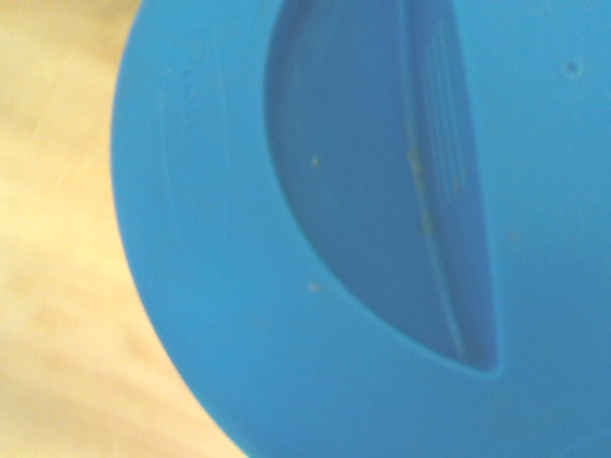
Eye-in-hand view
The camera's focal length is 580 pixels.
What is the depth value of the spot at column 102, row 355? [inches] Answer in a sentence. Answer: The spot at column 102, row 355 is at a depth of 12.9 inches.
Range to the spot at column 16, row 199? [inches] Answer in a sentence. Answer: The image puts the spot at column 16, row 199 at a depth of 12.6 inches.
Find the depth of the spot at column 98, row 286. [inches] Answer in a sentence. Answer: The image puts the spot at column 98, row 286 at a depth of 13.0 inches.
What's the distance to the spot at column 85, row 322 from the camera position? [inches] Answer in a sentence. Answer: The spot at column 85, row 322 appears at a camera distance of 12.9 inches.
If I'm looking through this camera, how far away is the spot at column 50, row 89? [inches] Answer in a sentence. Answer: The distance between the lens and the spot at column 50, row 89 is 12.7 inches.
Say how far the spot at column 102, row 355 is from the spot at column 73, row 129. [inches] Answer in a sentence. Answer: The segment joining the spot at column 102, row 355 and the spot at column 73, row 129 has a length of 5.1 inches.
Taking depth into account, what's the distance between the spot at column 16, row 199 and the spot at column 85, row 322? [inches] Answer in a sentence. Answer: Measured in 3D, the distance from the spot at column 16, row 199 to the spot at column 85, row 322 is 3.0 inches.
